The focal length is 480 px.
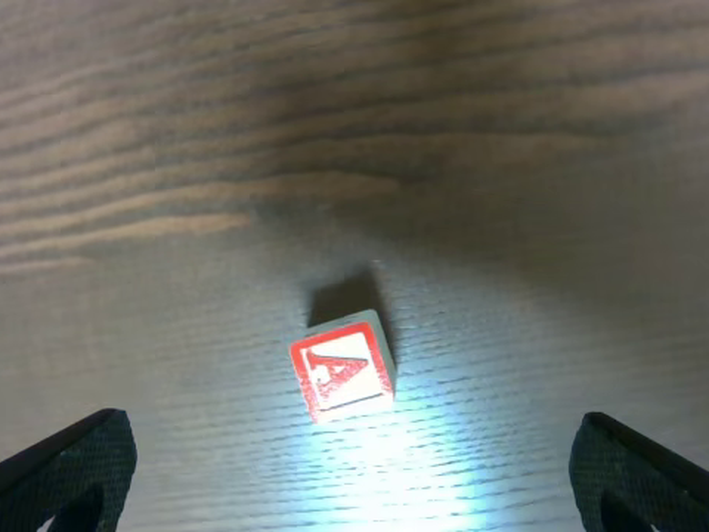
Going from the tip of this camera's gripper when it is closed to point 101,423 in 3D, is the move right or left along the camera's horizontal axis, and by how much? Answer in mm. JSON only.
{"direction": "left", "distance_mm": 43}

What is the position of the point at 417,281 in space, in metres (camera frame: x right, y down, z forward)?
(0.025, 0.006, 0.189)

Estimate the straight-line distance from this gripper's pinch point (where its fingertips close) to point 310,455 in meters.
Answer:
0.112

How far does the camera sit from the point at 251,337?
0.197 metres

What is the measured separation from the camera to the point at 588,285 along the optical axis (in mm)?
183

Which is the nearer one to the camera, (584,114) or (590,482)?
(590,482)

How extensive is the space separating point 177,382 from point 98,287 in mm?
53

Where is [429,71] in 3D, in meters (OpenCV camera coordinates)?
(0.029, -0.075, 0.186)

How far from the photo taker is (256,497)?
0.200m

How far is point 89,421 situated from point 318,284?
11.6 cm

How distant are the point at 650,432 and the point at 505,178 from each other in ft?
0.366

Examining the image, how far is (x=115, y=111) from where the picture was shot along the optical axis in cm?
20.0

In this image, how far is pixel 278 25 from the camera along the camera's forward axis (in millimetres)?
191

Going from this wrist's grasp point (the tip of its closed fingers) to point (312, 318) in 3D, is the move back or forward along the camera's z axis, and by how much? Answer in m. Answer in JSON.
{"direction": "forward", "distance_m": 0.099}

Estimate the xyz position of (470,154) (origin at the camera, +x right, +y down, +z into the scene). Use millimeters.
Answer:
(45, -43, 186)

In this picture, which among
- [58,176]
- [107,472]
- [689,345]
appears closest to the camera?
[107,472]

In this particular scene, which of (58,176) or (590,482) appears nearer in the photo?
(590,482)

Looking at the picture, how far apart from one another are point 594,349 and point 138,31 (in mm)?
224

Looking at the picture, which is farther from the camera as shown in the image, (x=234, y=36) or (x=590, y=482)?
(x=234, y=36)

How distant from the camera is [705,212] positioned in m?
0.177

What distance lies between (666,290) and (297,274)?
5.55 inches

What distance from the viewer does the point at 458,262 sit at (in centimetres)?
18.8

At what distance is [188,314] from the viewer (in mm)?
200

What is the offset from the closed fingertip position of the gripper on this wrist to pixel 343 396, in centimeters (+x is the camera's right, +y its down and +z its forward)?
(-0.2, 1.1, 6.9)

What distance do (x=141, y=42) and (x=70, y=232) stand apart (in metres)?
0.086

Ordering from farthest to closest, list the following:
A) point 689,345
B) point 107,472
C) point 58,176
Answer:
point 58,176 → point 689,345 → point 107,472

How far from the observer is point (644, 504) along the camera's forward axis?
7.3cm
